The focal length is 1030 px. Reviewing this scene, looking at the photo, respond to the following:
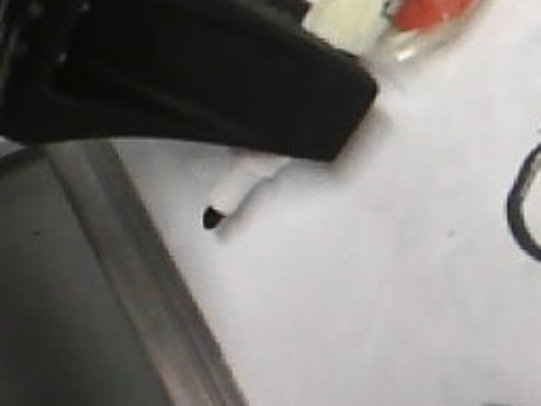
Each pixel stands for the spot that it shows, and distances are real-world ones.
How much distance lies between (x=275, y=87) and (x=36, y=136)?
0.051 meters

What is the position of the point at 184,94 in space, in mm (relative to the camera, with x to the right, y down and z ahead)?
(-18, -22, 212)

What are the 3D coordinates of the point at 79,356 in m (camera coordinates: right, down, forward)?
(-0.222, 0.179, 1.189)

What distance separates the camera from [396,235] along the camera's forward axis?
229 millimetres

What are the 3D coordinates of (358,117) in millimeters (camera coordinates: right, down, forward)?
(18, -18, 223)

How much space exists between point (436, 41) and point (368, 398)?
79mm

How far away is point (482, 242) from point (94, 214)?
113mm

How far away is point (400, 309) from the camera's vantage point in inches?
8.87

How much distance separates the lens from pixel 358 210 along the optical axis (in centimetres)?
23.5

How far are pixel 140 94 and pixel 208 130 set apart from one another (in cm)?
1.7

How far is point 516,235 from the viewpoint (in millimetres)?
211

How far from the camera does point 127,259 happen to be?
27.3cm

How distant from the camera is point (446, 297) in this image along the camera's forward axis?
21.9 cm

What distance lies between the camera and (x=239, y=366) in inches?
9.75

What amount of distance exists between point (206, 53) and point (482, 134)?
60 millimetres

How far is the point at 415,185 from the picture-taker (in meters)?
0.228

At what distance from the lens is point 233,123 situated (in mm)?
218
